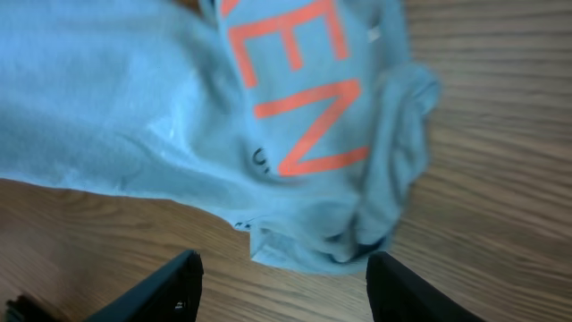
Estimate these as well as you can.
How far does the point at (x=388, y=276) lie from the point of view of this shot? Tell me briefly.
=> Maybe 7.7cm.
How far is the point at (x=276, y=75) from me, looking through this camera? Tell me briefly.
=> The camera is 14.6cm from the point at (x=276, y=75).
Depth reading at the point at (x=359, y=34)? Tell me briefly.
=> 13.7cm.
Is the point at (x=479, y=210) more distant from the camera than 10cm?
=> Yes.
Compute the depth of the point at (x=547, y=54) in camera coordinates. Tell me briefly.
=> About 17.1cm.
Under 8cm from the camera, the point at (x=527, y=182)?
=> No.
The point at (x=542, y=38) is how far from the camera? Tell me briefly.
=> Maybe 17.1cm.
